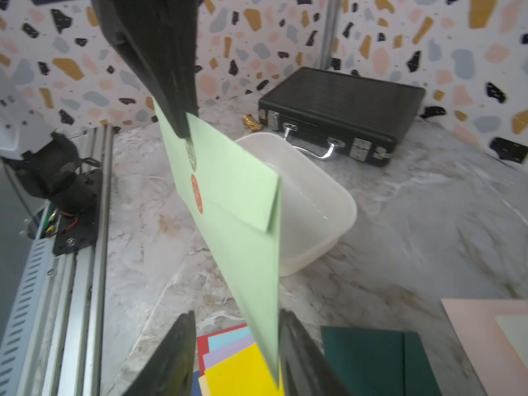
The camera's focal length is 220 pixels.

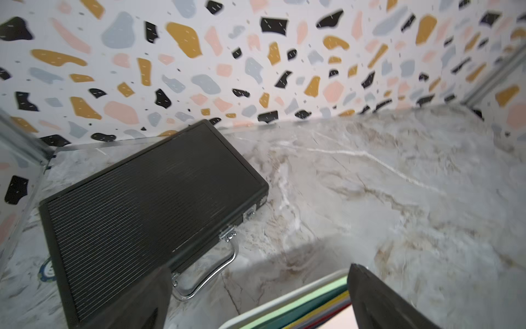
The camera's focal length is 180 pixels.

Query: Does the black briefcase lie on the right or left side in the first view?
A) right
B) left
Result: A
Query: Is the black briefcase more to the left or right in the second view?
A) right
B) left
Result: B
